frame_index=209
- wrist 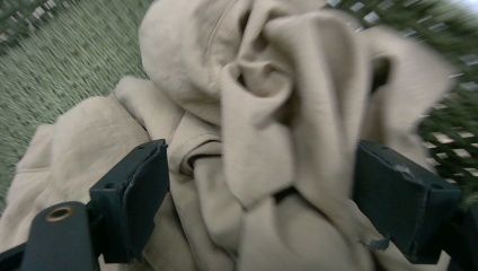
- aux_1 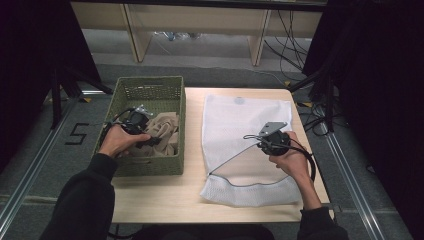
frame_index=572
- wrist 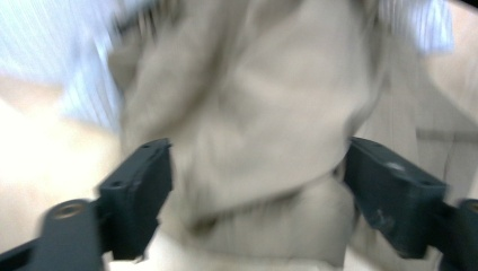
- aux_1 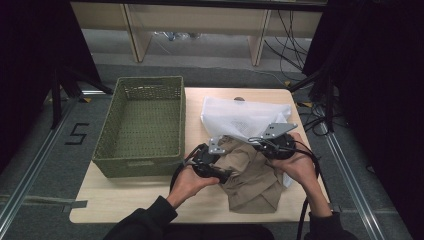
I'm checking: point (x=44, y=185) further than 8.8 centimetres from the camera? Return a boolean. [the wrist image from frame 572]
True
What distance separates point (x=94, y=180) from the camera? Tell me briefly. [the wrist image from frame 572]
Estimated at 16.5 centimetres.
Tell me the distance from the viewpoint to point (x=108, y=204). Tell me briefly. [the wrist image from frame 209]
That's 6.5 centimetres.
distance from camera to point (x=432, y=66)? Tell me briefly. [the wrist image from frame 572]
Roughly 20.5 centimetres from the viewpoint.
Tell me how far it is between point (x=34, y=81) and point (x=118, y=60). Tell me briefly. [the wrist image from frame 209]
It comes to 8.9 centimetres.
